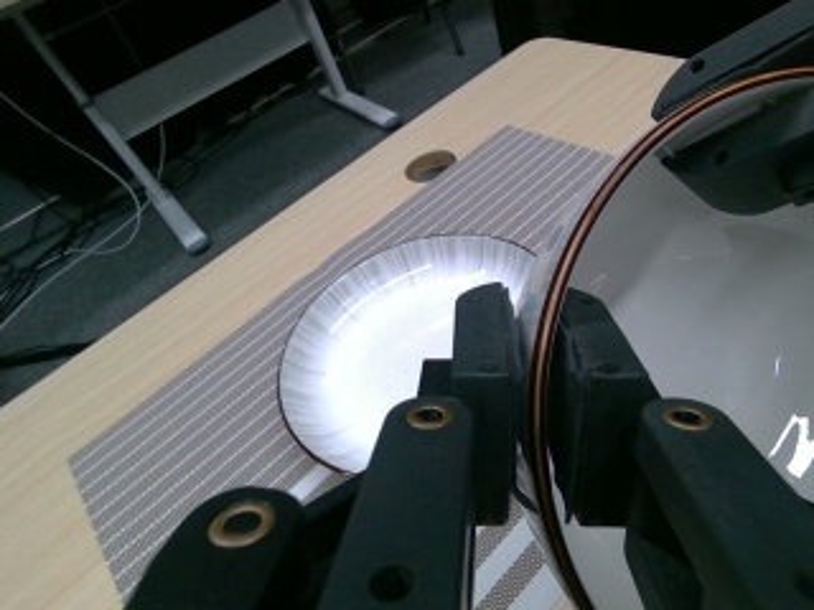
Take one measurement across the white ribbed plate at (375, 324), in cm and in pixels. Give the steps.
Real size ≈ 17.1 cm
Opposite edges: (295, 432), (470, 237)
Apparent size = sqrt((470 - 295)^2 + (432 - 237)^2) = 262 px
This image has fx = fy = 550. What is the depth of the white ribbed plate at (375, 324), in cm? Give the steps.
Distance = focal length * real size / apparent size = 550 * 17.1 / 262 = 35.9 cm
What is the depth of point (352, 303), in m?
0.386
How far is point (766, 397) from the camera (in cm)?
15.2
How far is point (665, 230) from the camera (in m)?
0.124
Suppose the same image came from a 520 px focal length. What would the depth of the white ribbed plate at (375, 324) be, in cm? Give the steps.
Distance = focal length * real size / apparent size = 520 * 17.1 / 262 = 33.9 cm
